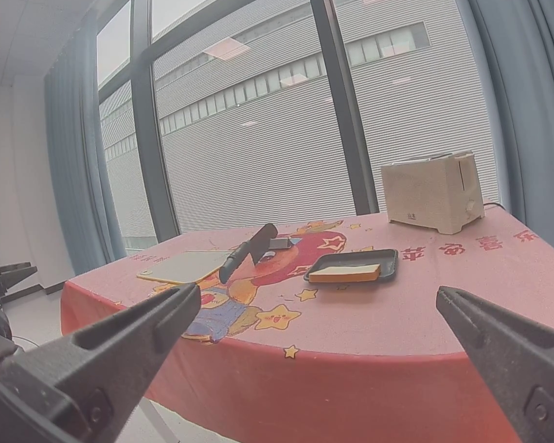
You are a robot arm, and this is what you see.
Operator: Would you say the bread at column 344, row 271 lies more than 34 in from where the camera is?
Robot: No
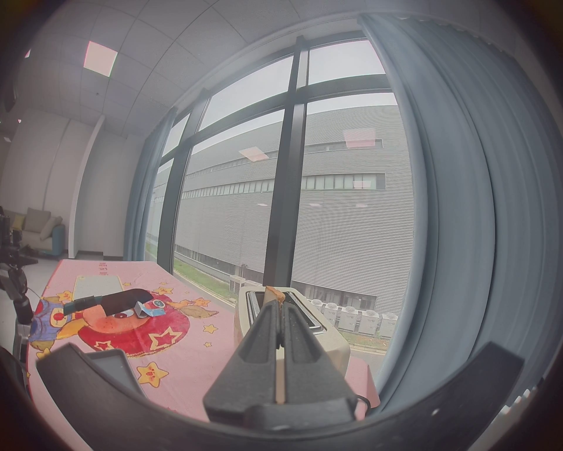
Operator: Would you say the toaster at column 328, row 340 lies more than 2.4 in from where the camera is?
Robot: Yes
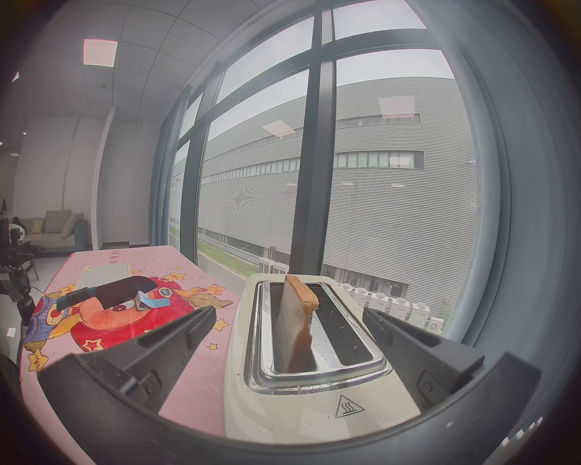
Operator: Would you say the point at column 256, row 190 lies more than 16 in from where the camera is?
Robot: Yes
